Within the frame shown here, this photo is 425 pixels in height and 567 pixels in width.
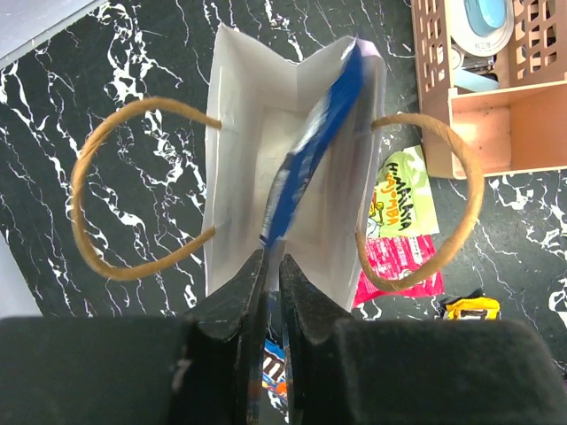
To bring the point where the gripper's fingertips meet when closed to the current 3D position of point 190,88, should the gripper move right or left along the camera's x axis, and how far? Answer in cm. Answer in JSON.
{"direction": "left", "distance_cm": 9.3}

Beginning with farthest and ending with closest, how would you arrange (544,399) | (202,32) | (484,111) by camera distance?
(202,32) > (484,111) > (544,399)

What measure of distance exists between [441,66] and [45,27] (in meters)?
0.432

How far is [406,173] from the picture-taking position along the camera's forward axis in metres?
0.347

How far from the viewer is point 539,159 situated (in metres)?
0.291

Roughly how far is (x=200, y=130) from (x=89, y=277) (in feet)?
0.765

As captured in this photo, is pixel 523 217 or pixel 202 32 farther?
pixel 202 32

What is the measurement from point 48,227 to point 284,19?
1.237ft

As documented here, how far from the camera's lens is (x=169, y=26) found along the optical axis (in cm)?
37.9

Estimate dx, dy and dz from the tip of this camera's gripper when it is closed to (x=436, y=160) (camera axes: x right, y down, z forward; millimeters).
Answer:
(146, -68, 164)

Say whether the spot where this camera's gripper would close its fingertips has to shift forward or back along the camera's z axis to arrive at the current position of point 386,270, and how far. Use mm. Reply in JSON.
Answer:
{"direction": "forward", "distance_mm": 210}

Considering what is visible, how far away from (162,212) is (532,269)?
402 mm

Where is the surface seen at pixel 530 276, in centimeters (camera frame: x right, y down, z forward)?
(25.8, 6.3, 35.0)

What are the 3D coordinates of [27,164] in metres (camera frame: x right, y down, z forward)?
(-0.312, -0.063, 0.428)

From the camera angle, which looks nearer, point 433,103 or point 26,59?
point 433,103

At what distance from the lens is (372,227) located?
35.3 cm

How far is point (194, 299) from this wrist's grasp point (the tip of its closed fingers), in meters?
0.293

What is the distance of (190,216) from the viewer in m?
0.402

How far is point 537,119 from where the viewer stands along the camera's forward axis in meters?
0.287

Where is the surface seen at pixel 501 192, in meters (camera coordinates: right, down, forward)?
(0.225, -0.022, 0.345)

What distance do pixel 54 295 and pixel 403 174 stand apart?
449 mm

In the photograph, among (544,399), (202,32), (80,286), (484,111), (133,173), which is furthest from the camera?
(80,286)

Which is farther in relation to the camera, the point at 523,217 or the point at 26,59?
the point at 26,59

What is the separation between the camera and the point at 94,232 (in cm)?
42.4

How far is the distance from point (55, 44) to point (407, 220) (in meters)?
0.447

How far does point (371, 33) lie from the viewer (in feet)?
1.136

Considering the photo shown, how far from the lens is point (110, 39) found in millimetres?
391
